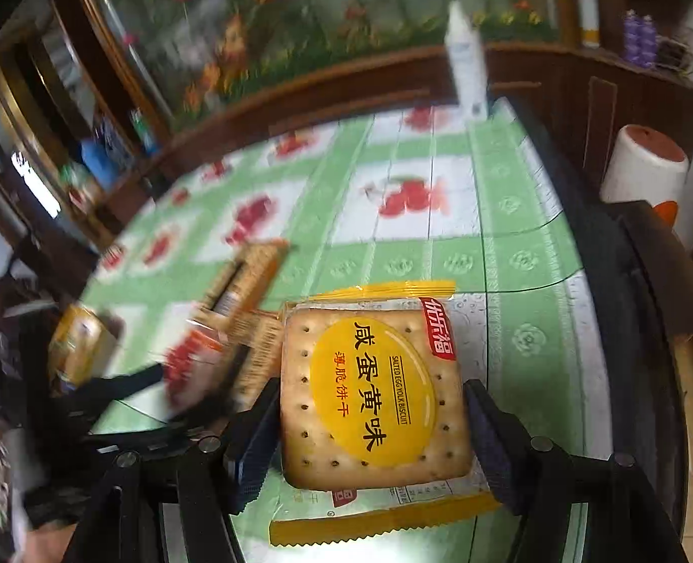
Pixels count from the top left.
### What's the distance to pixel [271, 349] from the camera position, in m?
0.215 m

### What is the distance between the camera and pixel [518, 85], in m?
0.824 m

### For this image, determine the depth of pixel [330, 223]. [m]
0.313 m

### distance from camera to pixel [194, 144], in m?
1.256 m

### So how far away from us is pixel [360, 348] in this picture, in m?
0.106 m

